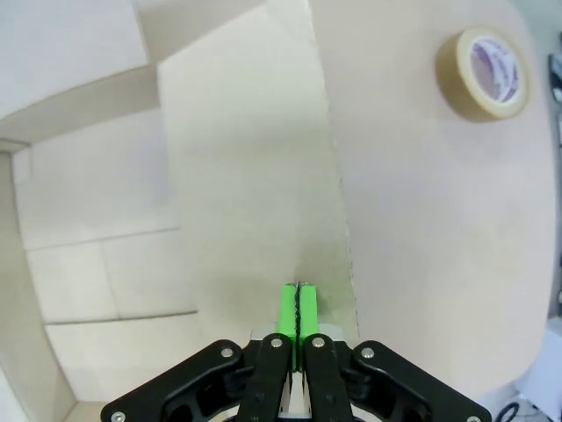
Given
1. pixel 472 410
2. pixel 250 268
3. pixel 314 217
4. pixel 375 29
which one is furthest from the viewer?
pixel 375 29

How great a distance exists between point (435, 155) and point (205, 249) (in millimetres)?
269

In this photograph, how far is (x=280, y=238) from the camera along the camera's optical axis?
0.178 meters

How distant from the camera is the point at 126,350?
1.060 ft

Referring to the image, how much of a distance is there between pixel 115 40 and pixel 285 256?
18.4 centimetres

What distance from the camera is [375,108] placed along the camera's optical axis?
1.027ft

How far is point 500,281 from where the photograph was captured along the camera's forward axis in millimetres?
348

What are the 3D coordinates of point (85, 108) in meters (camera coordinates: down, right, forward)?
(-0.101, -0.182, 0.245)

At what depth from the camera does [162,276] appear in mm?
318

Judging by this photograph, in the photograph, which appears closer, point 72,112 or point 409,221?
point 72,112

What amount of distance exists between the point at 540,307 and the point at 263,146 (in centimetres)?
48.7

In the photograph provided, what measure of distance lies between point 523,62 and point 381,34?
18.1cm

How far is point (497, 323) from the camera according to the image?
356 mm

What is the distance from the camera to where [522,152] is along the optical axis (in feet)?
1.083

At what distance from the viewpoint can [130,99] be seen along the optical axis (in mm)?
257

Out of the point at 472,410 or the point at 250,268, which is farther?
the point at 250,268

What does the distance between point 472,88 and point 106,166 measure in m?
0.394

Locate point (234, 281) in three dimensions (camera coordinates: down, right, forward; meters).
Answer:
(0.040, -0.029, 0.196)

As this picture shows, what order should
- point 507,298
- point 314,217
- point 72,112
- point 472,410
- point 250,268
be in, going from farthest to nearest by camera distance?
point 507,298, point 72,112, point 250,268, point 314,217, point 472,410

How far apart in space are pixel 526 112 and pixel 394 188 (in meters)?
0.240

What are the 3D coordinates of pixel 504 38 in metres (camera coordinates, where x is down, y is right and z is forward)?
(-0.209, 0.260, 0.261)

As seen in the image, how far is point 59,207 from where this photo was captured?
0.988 feet

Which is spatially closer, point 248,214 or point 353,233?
point 248,214
